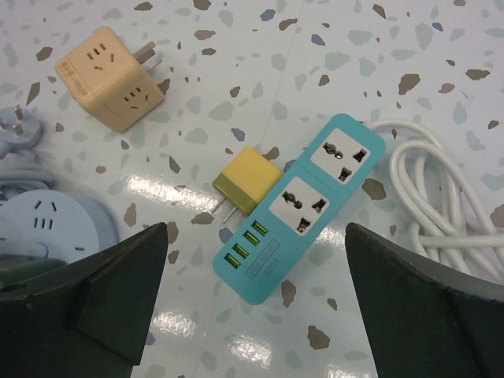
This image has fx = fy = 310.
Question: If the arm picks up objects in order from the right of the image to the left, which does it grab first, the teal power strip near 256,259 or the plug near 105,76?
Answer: The teal power strip.

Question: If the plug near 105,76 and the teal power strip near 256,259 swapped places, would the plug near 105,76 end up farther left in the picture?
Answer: No.

